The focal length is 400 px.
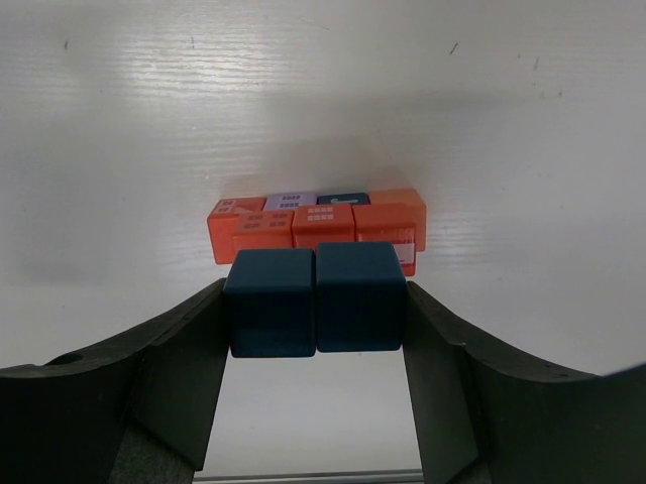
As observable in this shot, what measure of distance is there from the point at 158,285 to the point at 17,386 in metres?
0.234

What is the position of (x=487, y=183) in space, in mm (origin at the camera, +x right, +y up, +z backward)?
(95, 34, -241)

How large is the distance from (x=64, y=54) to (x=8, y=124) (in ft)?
0.177

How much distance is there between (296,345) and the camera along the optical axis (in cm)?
13.5

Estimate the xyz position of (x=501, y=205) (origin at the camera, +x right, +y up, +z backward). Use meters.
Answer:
(0.106, 0.021, -0.248)

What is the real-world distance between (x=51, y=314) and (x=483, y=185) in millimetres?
302

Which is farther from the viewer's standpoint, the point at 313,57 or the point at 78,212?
the point at 78,212

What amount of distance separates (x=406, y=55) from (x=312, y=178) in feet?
0.279

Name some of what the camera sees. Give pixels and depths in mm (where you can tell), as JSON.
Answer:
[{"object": "dark blue cube", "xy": [343, 199]}, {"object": "purple cube", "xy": [291, 200], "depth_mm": 230}]

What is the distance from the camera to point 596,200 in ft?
0.812

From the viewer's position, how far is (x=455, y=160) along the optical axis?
0.235 meters

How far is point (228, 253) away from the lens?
224mm

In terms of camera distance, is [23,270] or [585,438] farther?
[23,270]

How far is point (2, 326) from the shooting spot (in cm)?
27.6

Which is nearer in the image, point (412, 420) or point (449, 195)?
point (449, 195)

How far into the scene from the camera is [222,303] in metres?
0.129

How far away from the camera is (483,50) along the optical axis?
0.210 m

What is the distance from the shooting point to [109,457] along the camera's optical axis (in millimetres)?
68
